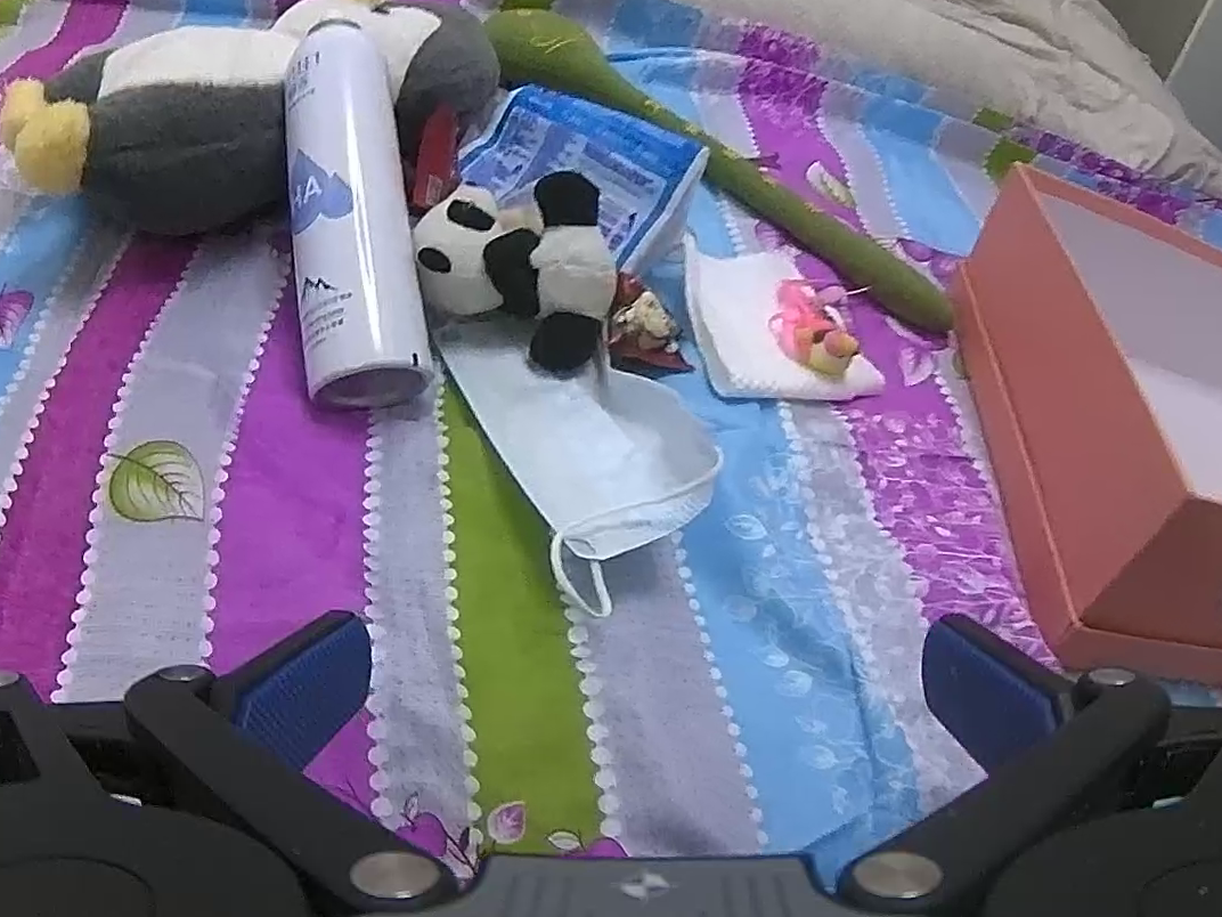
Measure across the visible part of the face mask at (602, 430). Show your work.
Physical size: about 8.2 cm
Endpoints: (514, 476), (674, 394)
Size in pixels = sqrt((674 - 514)^2 + (476 - 394)^2) = 180 px
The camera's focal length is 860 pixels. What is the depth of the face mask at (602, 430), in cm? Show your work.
Depth = focal length * physical size / size in pixels = 860 * 8.2 / 180 = 39.2 cm
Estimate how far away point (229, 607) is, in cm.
29.1
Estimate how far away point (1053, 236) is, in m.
0.447
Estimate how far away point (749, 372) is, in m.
0.452
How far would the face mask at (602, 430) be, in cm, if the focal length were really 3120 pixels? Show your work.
Depth = focal length * physical size / size in pixels = 3120 * 8.2 / 180 = 142.1 cm
